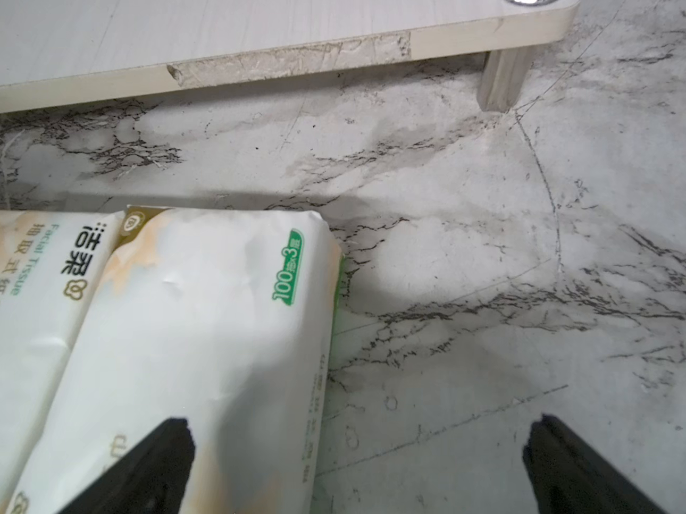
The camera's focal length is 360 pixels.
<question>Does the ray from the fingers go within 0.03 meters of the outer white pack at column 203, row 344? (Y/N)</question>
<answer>N.</answer>
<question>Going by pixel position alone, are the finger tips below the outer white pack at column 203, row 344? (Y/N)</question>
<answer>Y.</answer>
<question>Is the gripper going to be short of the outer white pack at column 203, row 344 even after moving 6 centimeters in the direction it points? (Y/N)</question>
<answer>N.</answer>
